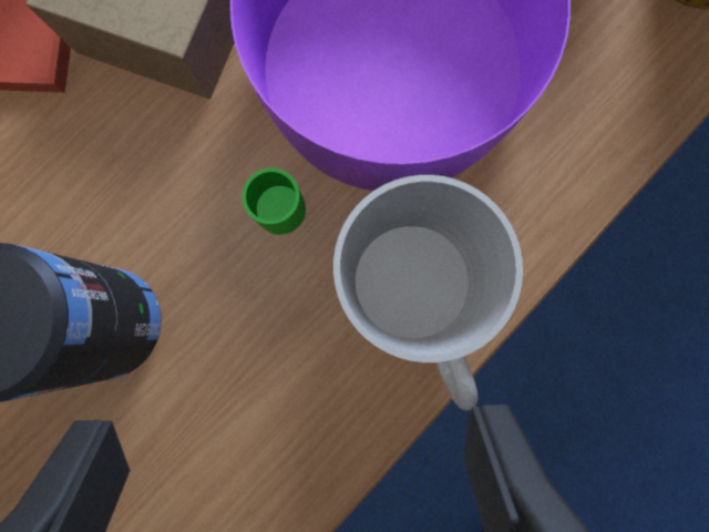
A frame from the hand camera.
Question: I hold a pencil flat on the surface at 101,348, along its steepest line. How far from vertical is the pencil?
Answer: 0°.

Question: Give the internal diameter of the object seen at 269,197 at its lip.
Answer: 31 mm.

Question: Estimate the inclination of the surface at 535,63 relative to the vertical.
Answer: 5°.

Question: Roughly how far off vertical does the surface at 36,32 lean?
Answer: 90°.

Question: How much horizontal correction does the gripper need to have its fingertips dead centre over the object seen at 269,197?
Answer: 116 mm.

